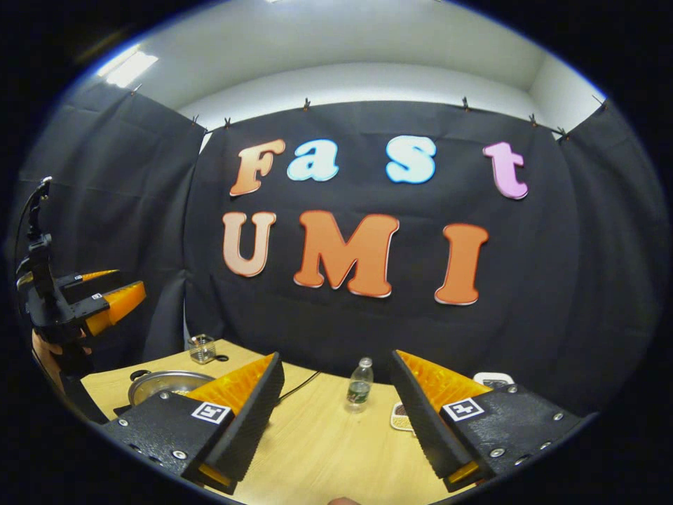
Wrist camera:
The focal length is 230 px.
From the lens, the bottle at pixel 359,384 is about 48.8cm away.
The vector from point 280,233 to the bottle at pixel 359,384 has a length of 66.0cm.
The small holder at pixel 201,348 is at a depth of 68.0cm.
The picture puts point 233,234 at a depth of 90.6cm.
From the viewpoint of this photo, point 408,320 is 70.5cm away.
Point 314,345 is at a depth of 82.4cm.
